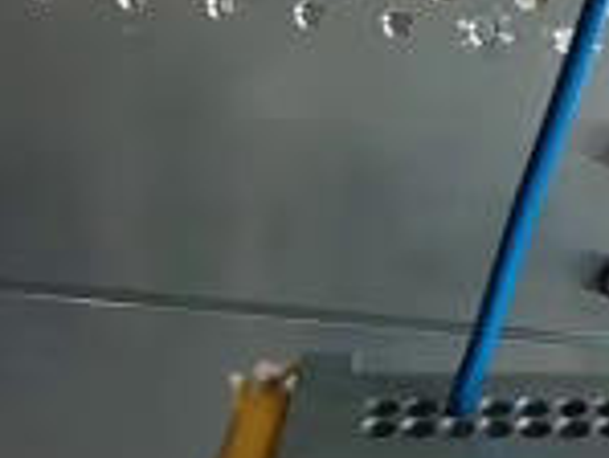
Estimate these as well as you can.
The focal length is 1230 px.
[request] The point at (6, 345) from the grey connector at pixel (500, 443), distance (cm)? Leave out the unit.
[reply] 21.5
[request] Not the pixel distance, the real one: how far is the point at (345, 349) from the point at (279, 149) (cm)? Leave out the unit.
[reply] 5.0
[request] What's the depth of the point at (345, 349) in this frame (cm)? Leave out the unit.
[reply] 29.3
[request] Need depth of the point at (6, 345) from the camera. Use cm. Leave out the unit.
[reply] 30.5
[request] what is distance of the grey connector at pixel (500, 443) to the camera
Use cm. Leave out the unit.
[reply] 10.8
